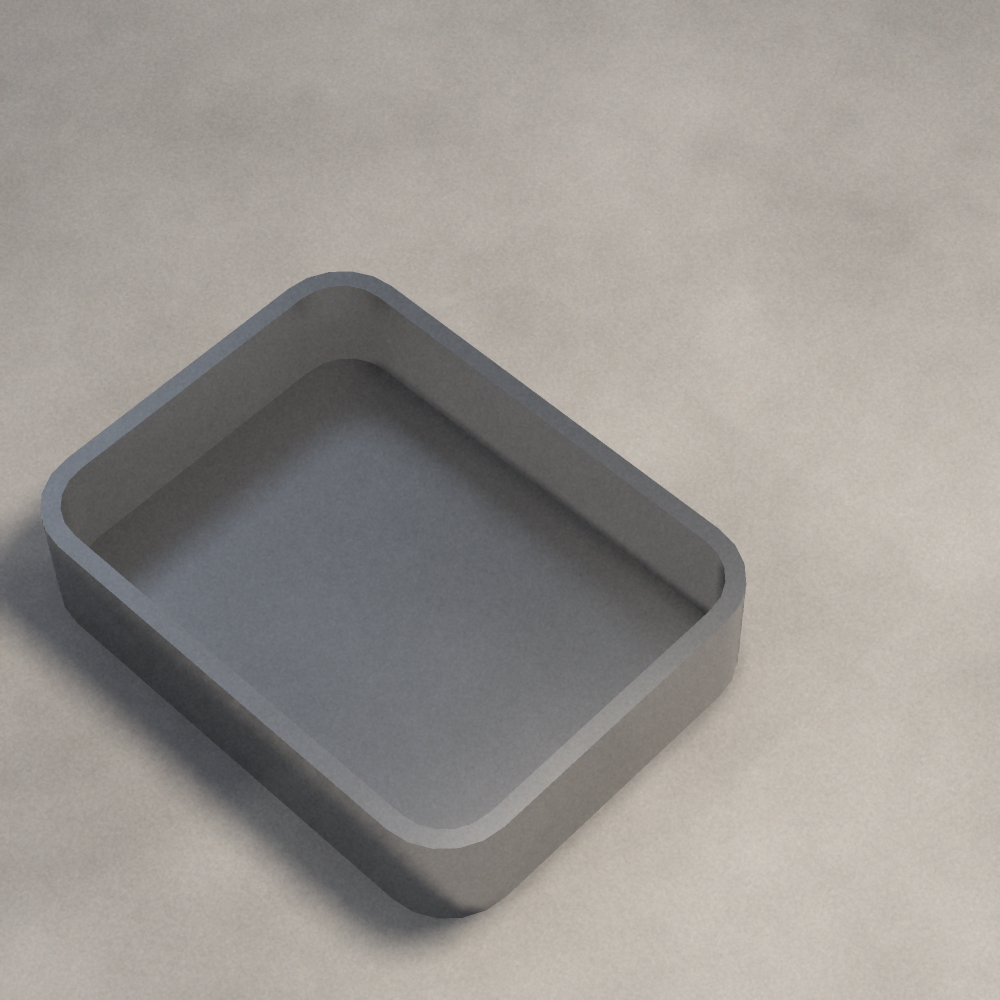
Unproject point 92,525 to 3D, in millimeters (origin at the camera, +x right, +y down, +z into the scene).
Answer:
(-84, 5, 556)

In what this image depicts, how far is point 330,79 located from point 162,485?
0.13 m

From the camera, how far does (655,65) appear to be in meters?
0.64

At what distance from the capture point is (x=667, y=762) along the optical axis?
1.741 feet

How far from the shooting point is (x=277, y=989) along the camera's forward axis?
19.79 inches

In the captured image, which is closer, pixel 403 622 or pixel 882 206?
pixel 403 622

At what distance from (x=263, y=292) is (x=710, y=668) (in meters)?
0.14

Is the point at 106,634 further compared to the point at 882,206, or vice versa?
the point at 882,206

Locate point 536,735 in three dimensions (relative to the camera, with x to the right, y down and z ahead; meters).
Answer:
(0.007, 0.046, 0.531)

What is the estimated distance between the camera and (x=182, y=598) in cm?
55.1

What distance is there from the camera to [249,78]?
2.107 feet

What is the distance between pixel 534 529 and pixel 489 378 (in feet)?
0.11

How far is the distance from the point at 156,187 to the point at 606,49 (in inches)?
4.47

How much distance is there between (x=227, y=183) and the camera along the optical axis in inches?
24.51

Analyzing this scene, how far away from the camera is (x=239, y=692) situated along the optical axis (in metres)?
0.51

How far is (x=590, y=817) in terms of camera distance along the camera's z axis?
1.717 feet

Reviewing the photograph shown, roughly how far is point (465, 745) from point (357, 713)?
23 mm

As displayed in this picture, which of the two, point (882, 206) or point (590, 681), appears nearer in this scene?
point (590, 681)

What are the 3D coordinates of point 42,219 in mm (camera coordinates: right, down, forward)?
(-105, -64, 617)

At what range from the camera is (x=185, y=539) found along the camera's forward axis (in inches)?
22.03

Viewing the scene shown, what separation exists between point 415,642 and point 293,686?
26 mm
